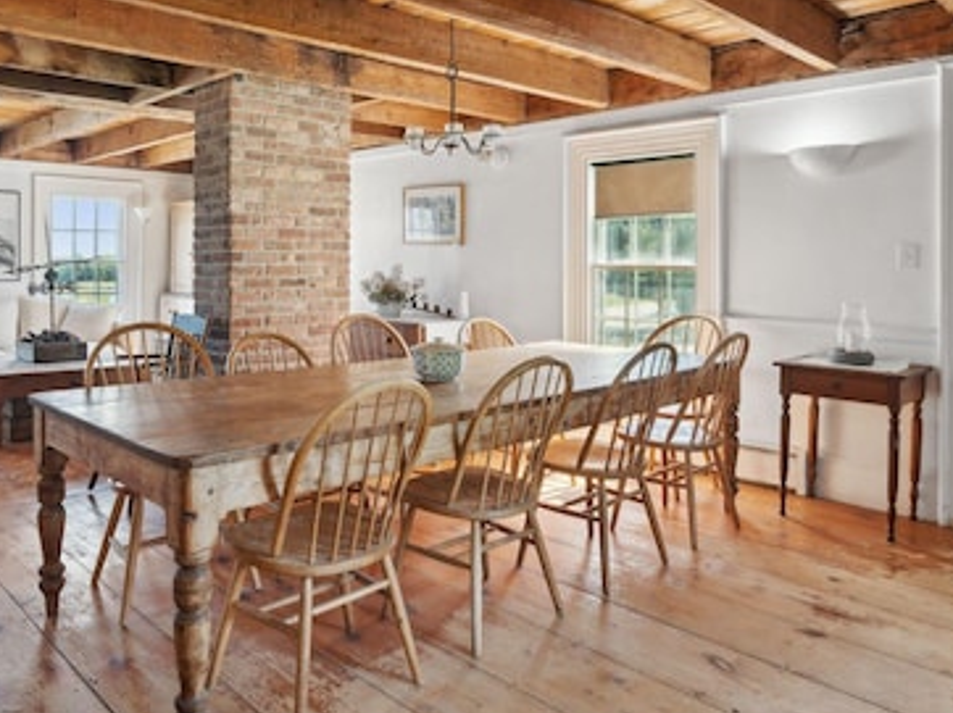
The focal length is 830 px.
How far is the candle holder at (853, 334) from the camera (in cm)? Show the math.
Opposite edges: (853, 303), (853, 365)
Real size: about 30.2 cm
Size in the image = 365 - 303 = 62 px
Distance = focal length * real size / size in the image = 830 * 30.2 / 62 = 404.3 cm
